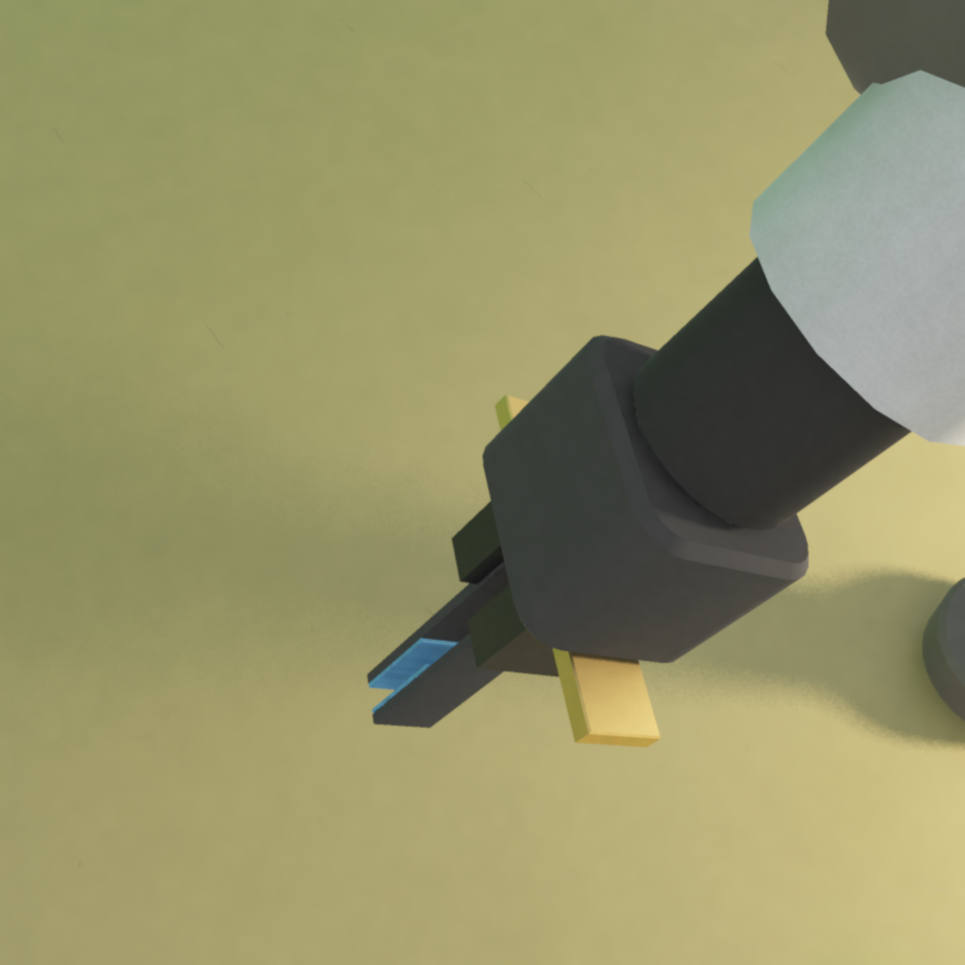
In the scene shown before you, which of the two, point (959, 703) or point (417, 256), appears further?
point (417, 256)

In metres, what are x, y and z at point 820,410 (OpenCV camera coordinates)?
(0.063, -0.013, 0.202)

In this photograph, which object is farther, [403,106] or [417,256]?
[403,106]

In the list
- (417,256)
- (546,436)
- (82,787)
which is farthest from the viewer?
(417,256)

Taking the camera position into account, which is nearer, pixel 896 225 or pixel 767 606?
pixel 896 225

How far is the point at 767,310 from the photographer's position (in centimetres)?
20.3

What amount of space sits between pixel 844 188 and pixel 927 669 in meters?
0.546

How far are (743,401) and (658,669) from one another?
480 mm

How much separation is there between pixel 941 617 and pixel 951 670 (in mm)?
34

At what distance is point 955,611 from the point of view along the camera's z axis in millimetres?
652

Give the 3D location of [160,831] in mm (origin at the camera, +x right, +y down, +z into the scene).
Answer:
(-180, 195, 607)

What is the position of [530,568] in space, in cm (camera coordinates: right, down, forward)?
(1.1, 1.9, 24.2)

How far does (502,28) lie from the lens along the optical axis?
1.072 m

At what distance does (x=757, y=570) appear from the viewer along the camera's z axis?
0.230 m

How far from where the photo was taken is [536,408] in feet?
0.827

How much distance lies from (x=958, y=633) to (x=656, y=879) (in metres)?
0.231

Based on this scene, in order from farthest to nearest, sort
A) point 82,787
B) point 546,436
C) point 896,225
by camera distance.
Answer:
point 82,787
point 546,436
point 896,225

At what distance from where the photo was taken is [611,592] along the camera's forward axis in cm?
22.8

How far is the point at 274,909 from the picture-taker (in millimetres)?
583

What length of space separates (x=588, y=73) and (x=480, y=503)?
50.5 centimetres

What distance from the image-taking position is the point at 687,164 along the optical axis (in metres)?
0.951

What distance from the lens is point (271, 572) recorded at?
706mm

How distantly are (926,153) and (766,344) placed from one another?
0.146 feet
